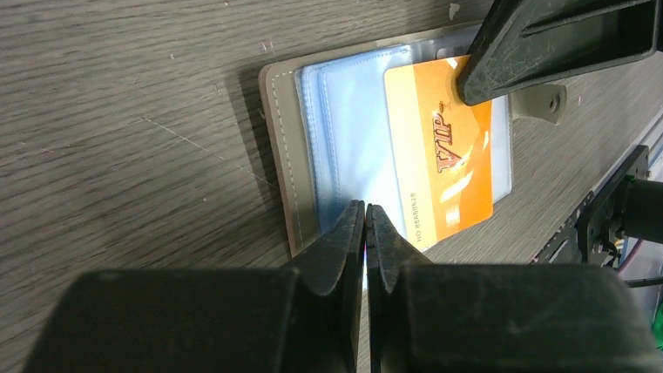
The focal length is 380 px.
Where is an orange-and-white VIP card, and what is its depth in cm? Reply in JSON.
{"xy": [439, 128], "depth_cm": 17.0}
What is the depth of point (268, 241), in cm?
13.5
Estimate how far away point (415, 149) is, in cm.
16.4
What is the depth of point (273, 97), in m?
0.122
